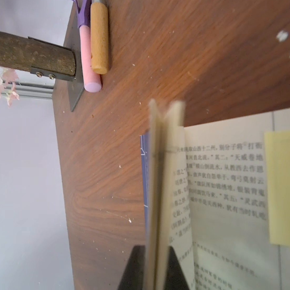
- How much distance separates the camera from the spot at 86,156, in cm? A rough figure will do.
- 36 cm
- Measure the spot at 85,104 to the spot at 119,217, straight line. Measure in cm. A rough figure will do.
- 22 cm
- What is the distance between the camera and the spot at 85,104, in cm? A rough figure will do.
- 35 cm
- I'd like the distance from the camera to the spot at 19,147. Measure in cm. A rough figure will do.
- 59 cm
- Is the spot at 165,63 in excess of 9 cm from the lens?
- Yes
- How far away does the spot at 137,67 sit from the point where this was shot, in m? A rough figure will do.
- 0.20 m
